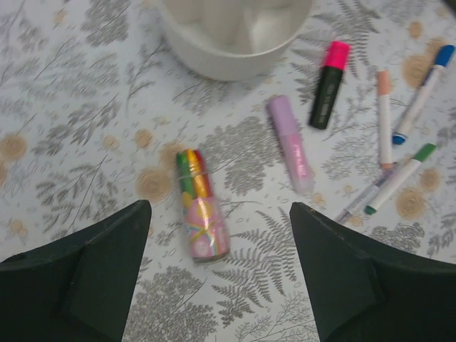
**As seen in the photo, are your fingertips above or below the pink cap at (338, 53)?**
below

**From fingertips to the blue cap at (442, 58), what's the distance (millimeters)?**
384

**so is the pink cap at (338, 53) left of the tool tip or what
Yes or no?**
no

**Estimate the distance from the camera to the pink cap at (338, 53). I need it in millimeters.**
331

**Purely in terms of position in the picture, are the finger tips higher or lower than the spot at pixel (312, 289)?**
higher

